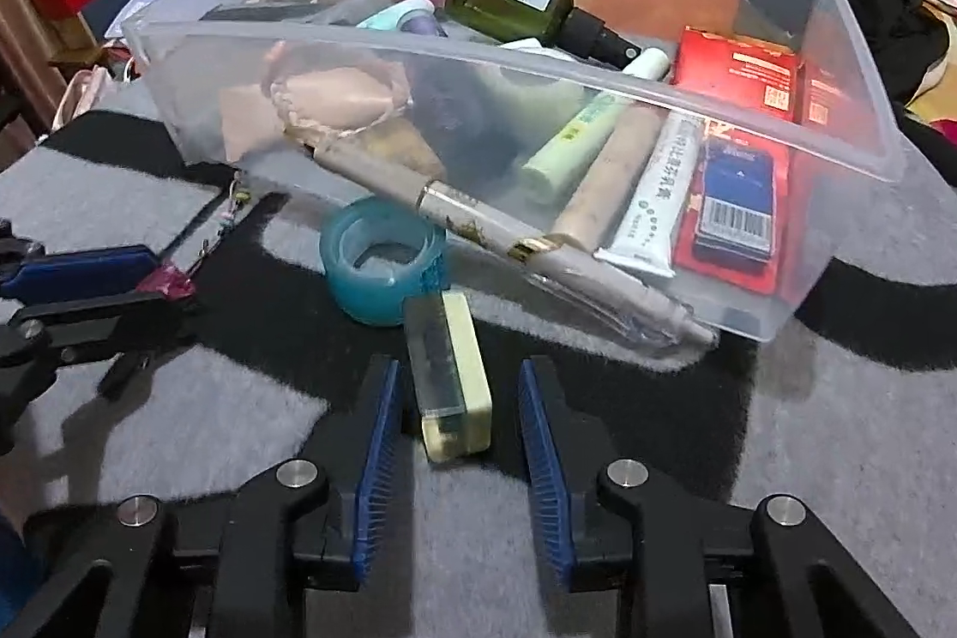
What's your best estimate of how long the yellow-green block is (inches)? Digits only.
1.7
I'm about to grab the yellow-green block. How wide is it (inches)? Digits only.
0.6
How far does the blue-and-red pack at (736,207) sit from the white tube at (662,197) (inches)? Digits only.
0.7
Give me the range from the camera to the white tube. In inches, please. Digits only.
4.6
